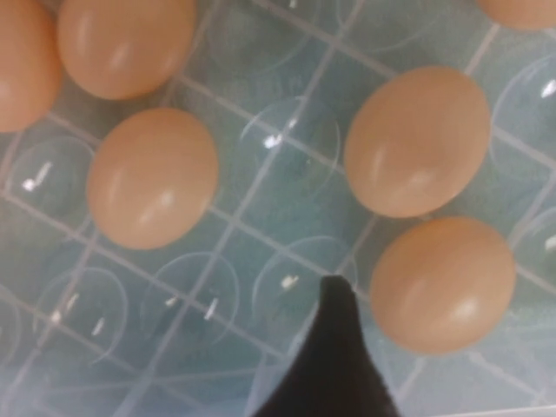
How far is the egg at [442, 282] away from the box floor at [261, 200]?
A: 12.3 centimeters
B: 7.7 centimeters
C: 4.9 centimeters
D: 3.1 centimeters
B
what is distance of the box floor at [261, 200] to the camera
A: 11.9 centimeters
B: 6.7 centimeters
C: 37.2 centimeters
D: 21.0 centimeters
D
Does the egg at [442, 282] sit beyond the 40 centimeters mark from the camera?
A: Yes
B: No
B
